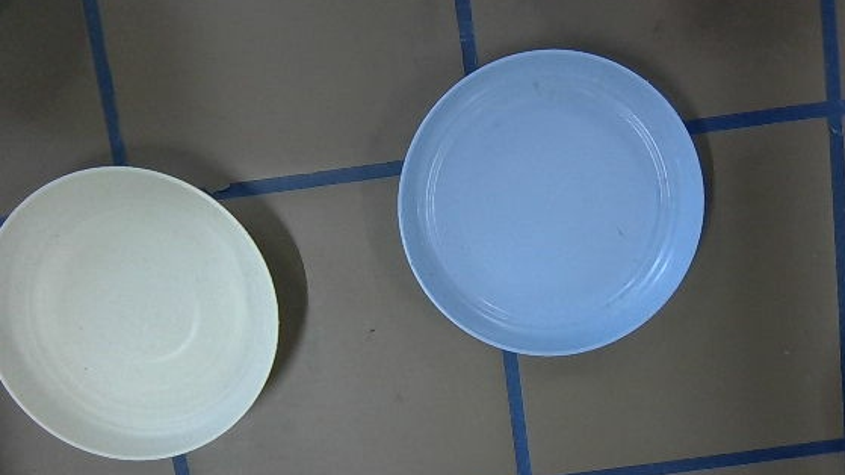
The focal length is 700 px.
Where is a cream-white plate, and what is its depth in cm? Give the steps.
Pixel: (139, 313)
Endpoints: (139, 170), (139, 459)
Size in pixels = 459 − 170 = 289 px
True size ≈ 20.2 cm
Distance = focal length × true size / size in pixels = 700 × 20.2 / 289 = 48.9 cm
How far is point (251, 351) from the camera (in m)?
0.487
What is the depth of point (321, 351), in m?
0.501
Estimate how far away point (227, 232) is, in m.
0.467
